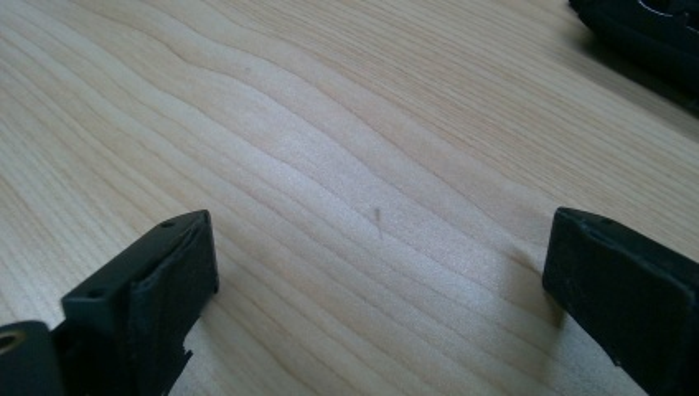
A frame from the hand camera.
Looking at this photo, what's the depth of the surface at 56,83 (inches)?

It's roughly 5 inches from the lens.

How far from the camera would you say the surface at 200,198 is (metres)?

Around 0.11 metres.

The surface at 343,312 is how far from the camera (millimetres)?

Somewhere near 94 millimetres.

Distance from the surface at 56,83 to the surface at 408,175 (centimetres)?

About 13 centimetres, straight-line.

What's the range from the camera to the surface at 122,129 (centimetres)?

12 centimetres.

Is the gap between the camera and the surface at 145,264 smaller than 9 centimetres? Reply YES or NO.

YES

